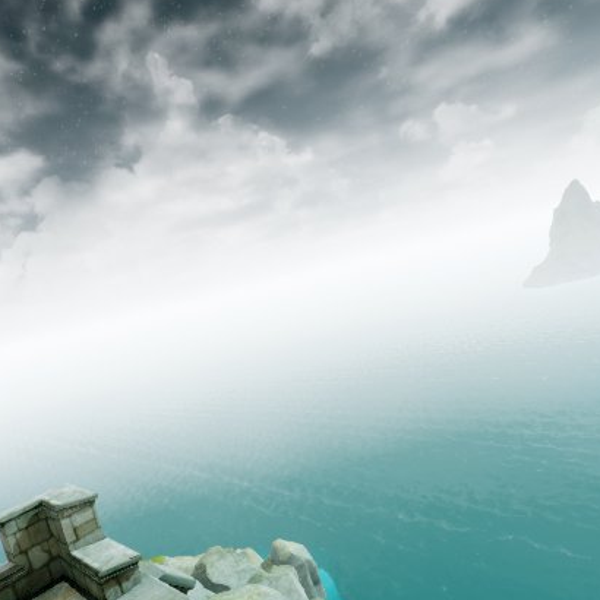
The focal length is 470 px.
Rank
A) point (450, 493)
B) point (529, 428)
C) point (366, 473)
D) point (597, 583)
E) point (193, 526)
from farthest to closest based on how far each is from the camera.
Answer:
point (529, 428), point (366, 473), point (193, 526), point (450, 493), point (597, 583)

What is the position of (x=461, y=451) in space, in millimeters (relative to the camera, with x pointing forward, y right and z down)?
(79331, 26397, 26294)

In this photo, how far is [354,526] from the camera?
53.4 metres

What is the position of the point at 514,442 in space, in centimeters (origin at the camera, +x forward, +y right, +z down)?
(7900, 3440, 2441)

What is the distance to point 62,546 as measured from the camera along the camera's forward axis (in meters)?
6.58

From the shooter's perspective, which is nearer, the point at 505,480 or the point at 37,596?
the point at 37,596

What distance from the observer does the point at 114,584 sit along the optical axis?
234 inches

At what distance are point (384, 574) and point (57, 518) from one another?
46.8 meters

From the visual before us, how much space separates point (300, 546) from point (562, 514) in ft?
104

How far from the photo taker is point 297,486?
70.1 meters

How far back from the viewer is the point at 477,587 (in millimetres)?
42171

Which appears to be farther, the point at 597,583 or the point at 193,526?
the point at 193,526

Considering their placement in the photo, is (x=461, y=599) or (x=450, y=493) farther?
(x=450, y=493)

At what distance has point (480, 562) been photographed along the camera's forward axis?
44.3m

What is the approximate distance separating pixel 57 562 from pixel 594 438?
75.7 metres

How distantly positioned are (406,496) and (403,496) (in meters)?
0.50

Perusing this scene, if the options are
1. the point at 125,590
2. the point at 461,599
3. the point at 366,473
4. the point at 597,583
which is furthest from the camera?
the point at 366,473

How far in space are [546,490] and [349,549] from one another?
24.2 metres

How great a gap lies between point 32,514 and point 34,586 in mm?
1123

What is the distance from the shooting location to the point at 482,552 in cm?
4524

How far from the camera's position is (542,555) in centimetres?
4558

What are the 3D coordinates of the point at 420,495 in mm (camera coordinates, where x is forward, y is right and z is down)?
(62384, 15824, 26951)

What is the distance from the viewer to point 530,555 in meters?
45.3
